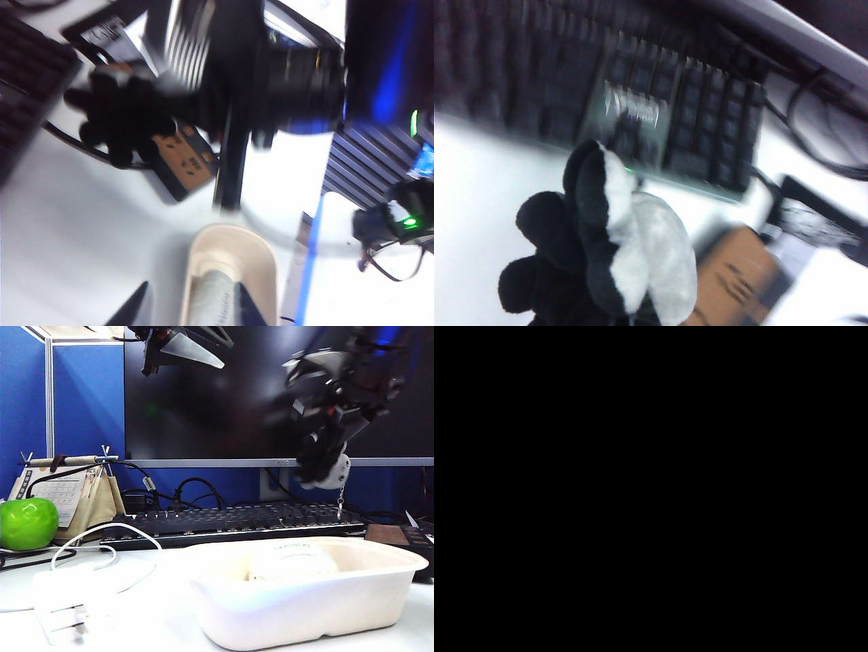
Please tell me the depth of the point at (x=313, y=76) as seen from the camera.
7.0 in
How far does the point at (x=9, y=192) sit from the tray @ (x=233, y=262)?
10.2 in
Which has the larger distance to the camera, the point at (x=309, y=21) or the tray @ (x=233, y=262)?
The point at (x=309, y=21)
I need the actual distance from the point at (x=9, y=185) to the point at (x=415, y=278), not the on-screen one.
24.8 in
Estimate depth: the point at (x=415, y=278).
21.4 in
Report the depth value at the point at (x=252, y=227).
16.9 in
